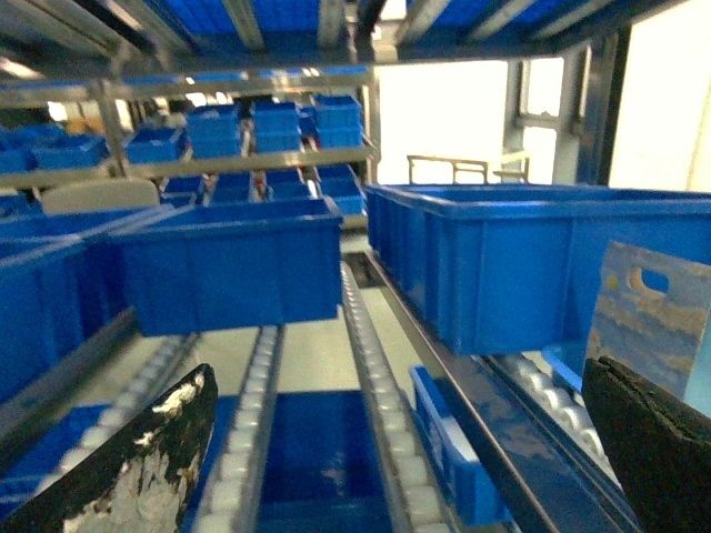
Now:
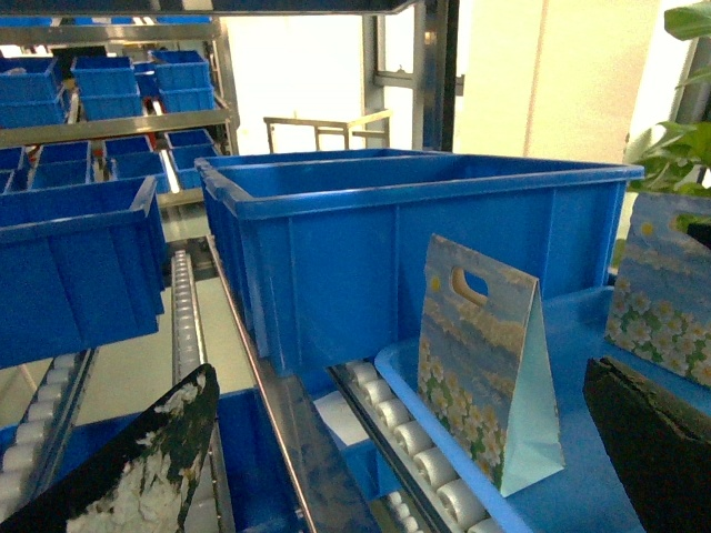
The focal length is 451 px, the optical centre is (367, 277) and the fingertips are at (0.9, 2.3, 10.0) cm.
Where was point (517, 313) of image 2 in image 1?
[700, 300]
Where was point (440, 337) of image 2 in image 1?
[613, 328]
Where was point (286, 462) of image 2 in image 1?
[471, 413]
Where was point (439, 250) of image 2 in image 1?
[617, 253]
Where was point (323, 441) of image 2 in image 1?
[502, 401]
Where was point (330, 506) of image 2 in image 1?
[518, 443]
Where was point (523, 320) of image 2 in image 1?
[706, 305]
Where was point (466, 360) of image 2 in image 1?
[640, 346]
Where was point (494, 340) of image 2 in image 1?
[673, 325]
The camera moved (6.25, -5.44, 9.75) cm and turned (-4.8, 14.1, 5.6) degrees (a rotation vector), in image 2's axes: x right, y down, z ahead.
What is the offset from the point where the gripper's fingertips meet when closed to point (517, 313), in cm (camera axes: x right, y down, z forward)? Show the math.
Match in image 1: (700, 300)
Lens distortion: small
With the camera's turn undone = (700, 300) rotated by (4.8, -14.1, -5.6) degrees = (552, 238)
Shift in y = 238 − 313 = -75 px
Pixels from centre = 238 − 277 = -39 px
Depth = (focal length × move down − pixels from centre × move ahead) / shift = (451 × (-5.44) − (-39) × 9.75) / (-75) = (-2453.44 − (-380.25)) / (-75) = -2073.19 / (-75) = 27.6 cm
Right of the camera = (x − centre x) × depth / focal length = (517 − 367) × 27.6 / 451 = 9.2 cm
Down from the camera = (y − centre y) × depth / focal length = (313 − 277) × 27.6 / 451 = 2.2 cm
Offset = (right, down, depth) − fingertips = (9.2, 2.2, 27.6) − (0.9, 2.3, 10.0) = (8.3, -0.1, 17.6) cm
If I closed now, would that point be between the fingertips? no
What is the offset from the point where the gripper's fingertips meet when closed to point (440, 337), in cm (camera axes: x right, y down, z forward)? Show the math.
Match in image 1: (613, 328)
Lens distortion: small
With the camera's turn undone = (613, 328) rotated by (4.8, -14.1, -5.6) degrees = (485, 270)
Shift in y = 270 − 337 = -67 px
Pixels from centre = 270 − 277 = -7 px
Depth = (focal length × move down − pixels from centre × move ahead) / shift = (451 × (-5.44) − (-7) × 9.75) / (-67) = (-2453.44 − (-68.25)) / (-67) = -2385.19 / (-67) = 35.6 cm
Right of the camera = (x − centre x) × depth / focal length = (440 − 367) × 35.6 / 451 = 5.8 cm
Down from the camera = (y − centre y) × depth / focal length = (337 − 277) × 35.6 / 451 = 4.7 cm
Offset = (right, down, depth) − fingertips = (5.8, 4.7, 35.6) − (0.9, 2.3, 10.0) = (4.9, 2.4, 25.6) cm
If I closed now, would that point be between the fingertips? no
